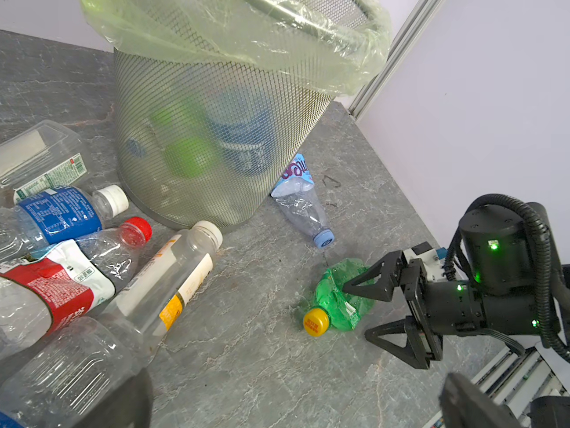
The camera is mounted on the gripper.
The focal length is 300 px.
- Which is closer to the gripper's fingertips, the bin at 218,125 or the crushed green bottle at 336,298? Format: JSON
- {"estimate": "bin"}
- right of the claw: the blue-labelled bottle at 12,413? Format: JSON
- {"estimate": false}
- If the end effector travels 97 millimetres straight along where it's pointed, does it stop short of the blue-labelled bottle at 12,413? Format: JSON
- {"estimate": false}
